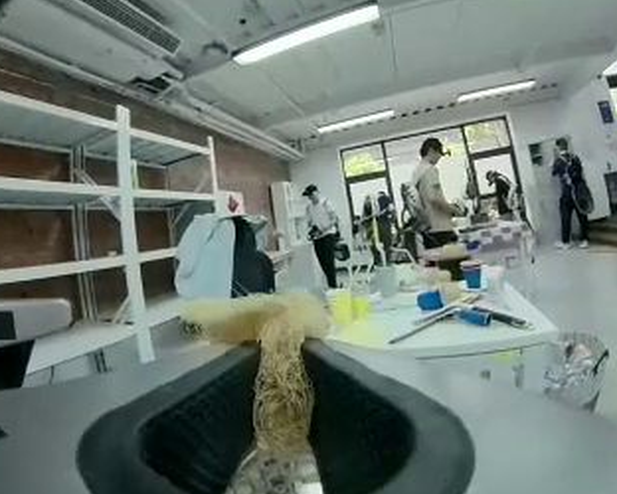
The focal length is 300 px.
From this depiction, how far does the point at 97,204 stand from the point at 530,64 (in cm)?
513.9

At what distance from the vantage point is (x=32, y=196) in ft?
4.108

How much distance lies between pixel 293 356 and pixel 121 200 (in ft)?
6.224

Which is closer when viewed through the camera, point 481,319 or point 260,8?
point 481,319

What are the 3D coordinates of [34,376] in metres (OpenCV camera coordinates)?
(-1.683, 0.906, 1.427)

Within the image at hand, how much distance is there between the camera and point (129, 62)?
1858 mm

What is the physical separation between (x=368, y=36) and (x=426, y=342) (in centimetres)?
305.1

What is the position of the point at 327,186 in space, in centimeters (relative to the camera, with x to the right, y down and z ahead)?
(36.0, -112.1, 550.7)

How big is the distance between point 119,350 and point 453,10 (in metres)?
4.262

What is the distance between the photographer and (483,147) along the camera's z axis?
470.0 cm

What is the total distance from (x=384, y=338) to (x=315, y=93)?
12.867 feet

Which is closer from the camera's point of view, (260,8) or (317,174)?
(260,8)

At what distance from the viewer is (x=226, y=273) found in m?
1.152

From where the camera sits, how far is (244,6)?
190.8cm

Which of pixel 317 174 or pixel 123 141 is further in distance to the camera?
pixel 317 174

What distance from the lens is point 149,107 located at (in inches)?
102.29

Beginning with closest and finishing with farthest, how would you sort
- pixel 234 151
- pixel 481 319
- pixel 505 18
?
pixel 481 319 → pixel 505 18 → pixel 234 151

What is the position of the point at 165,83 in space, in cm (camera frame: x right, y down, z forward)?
(-139.2, -155.3, 241.3)

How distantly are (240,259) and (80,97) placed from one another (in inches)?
83.15

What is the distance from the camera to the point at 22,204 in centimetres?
146.8

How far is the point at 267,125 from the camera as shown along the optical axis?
431.8cm

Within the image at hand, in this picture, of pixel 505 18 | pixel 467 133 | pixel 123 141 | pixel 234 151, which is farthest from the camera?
pixel 467 133

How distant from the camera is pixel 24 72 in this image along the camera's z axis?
1.361m
